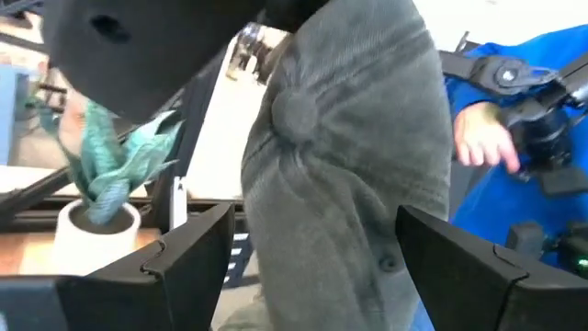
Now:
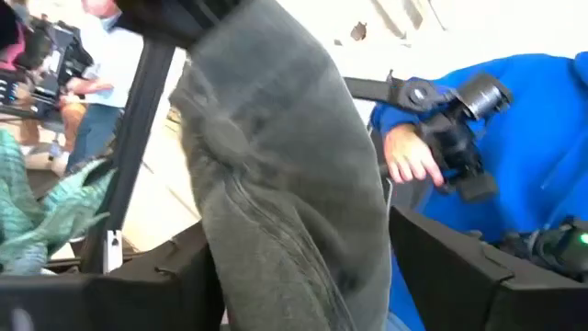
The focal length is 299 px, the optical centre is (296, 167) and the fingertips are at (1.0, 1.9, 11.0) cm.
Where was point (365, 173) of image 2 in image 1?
[438, 158]
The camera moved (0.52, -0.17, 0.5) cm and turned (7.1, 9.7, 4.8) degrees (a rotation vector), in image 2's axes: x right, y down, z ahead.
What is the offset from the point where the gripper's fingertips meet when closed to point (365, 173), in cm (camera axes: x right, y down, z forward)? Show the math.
In image 1: (438, 158)
Lens distortion: too large to triangulate
Depth by eye ≈ 10.4 cm
Right of the camera = (x - centre x) × depth / focal length = (365 - 296) × 10.4 / 299 = 2.4 cm
Down from the camera = (y - centre y) × depth / focal length = (173 - 167) × 10.4 / 299 = 0.2 cm
Offset = (right, down, depth) - fingertips = (2.4, 0.2, 10.4) - (1.0, 1.9, 11.0) = (1.4, -1.7, -0.6) cm
Is that point where the fingertips would close? maybe
